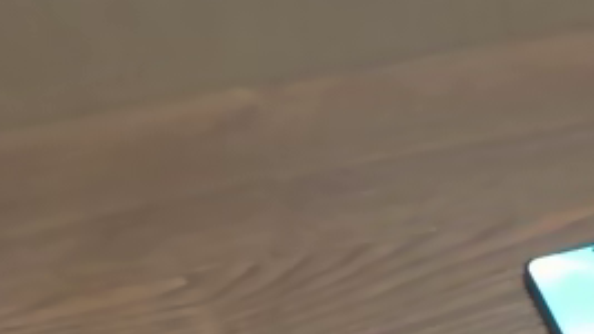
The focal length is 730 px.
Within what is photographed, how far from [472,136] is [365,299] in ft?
0.542

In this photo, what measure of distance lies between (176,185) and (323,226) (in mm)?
125

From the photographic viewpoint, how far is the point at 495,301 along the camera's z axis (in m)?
0.347

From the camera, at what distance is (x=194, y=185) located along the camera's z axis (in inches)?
19.68

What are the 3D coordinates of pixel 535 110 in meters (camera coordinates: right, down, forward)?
(0.169, -0.040, 0.497)

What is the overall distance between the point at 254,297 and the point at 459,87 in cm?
25.2

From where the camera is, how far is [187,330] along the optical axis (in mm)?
377

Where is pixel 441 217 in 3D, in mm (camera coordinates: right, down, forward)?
(84, 29, 413)

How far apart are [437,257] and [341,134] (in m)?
0.160

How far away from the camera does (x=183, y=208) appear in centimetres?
48.0

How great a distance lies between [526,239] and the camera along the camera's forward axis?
38.1cm

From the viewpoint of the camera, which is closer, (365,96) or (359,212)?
(359,212)

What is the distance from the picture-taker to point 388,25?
0.599 meters

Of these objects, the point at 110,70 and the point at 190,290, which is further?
the point at 110,70

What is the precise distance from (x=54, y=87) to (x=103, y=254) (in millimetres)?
222

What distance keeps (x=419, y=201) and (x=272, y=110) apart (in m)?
0.187

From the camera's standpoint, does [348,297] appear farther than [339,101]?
No

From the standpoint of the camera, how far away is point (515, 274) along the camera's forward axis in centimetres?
35.9

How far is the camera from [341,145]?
50.8 cm

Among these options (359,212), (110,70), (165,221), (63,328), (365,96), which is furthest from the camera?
(110,70)

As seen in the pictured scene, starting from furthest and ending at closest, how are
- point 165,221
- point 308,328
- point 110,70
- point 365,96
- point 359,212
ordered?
point 110,70 → point 365,96 → point 165,221 → point 359,212 → point 308,328

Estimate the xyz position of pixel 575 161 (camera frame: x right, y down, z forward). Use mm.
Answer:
(172, -3, 433)

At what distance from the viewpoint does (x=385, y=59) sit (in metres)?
0.612
